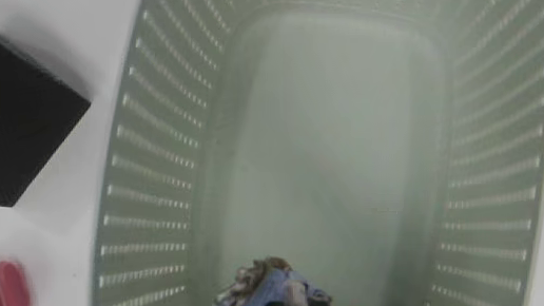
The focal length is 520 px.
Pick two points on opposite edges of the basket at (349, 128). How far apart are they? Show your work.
Real span ~ 15.8 cm
Opposite edges: (104, 178), (538, 213)
Apparent span = sqrt((538 - 104)**2 + (213 - 178)**2) = 435 px
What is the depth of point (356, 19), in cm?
27.8
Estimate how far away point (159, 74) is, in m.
0.218
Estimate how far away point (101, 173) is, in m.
0.188
